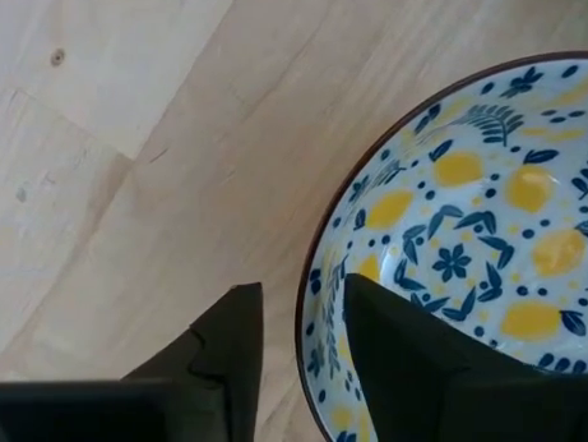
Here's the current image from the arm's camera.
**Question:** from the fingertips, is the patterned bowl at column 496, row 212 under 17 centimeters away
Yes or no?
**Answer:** yes

